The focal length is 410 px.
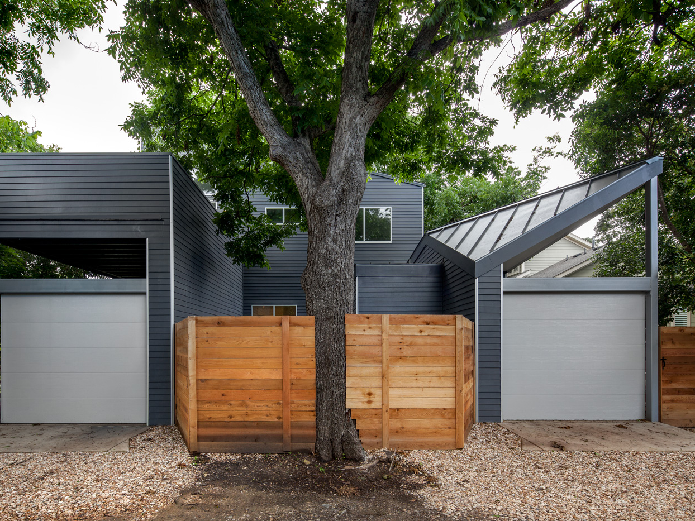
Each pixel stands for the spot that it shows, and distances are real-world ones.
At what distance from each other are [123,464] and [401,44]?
719cm

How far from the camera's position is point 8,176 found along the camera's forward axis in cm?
631

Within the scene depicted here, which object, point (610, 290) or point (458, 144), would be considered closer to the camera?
point (610, 290)

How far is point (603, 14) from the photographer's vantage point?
7152 millimetres

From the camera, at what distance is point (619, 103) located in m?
8.81

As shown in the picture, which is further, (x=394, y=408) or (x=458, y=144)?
(x=458, y=144)

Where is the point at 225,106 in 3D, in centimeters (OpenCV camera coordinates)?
(-268, -338, 888)

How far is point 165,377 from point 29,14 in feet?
24.5

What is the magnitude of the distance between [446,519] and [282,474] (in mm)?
1717

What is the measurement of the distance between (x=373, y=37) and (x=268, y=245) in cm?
490

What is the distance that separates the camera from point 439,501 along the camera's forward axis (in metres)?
3.80

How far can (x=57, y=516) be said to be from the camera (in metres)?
3.38

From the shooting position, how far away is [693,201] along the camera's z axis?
829cm

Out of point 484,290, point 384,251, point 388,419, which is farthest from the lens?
point 384,251

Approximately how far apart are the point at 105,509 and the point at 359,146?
4540 millimetres

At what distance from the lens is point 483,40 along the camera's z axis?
18.3 ft

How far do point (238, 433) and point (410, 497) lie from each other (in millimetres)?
2127

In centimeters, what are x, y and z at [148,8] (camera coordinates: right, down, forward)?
(-324, -410, 655)

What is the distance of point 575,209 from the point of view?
6.57 metres

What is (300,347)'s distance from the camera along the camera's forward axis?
4896 mm

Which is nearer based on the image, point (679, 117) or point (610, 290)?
point (610, 290)

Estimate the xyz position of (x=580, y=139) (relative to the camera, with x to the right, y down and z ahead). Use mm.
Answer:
(5535, -2885, 9895)

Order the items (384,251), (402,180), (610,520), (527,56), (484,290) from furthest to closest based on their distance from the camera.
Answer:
(384,251)
(402,180)
(527,56)
(484,290)
(610,520)
